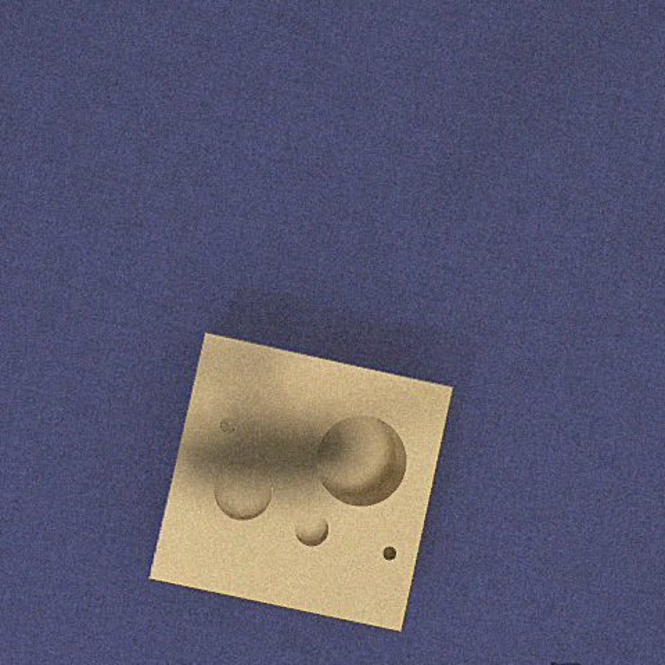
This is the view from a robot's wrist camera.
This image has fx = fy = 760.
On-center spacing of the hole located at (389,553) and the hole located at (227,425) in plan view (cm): 7.4 cm
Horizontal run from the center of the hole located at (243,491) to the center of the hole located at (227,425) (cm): 2.4 cm
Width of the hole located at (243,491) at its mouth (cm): 2.1 cm
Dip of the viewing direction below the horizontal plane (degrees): 83°
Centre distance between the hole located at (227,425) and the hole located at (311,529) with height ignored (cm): 4.8 cm
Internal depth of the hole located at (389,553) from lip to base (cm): 0.7 cm
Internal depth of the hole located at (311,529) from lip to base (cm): 0.8 cm
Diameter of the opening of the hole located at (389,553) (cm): 0.5 cm
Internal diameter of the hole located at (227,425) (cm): 0.5 cm
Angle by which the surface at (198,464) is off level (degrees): 0°
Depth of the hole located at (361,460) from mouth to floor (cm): 2.0 cm
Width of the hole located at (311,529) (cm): 1.2 cm
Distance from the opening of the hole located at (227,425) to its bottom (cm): 0.4 cm
